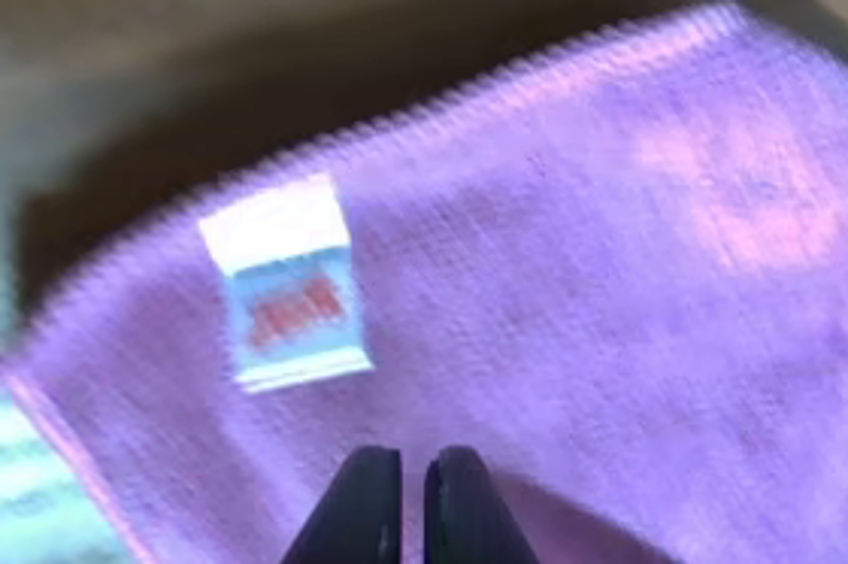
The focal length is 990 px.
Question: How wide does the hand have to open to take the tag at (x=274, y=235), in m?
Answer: 0.021 m

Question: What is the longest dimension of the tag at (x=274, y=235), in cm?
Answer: 3.3 cm

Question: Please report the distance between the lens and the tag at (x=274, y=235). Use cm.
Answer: 15.8 cm

